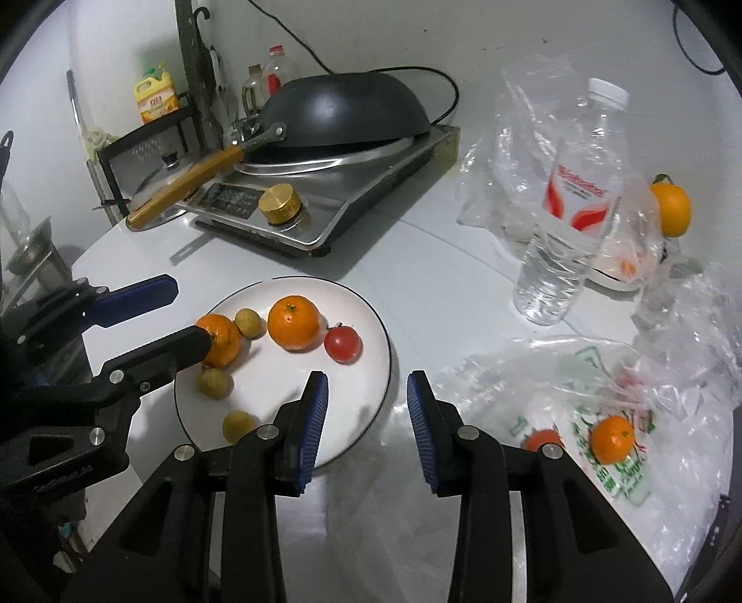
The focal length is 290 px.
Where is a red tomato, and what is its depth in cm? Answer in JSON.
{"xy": [342, 343], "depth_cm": 21.3}
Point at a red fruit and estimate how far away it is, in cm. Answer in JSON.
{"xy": [542, 438], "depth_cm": 15.5}
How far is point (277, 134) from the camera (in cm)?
33.1
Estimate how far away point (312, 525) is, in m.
0.146
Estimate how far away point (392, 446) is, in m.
0.180
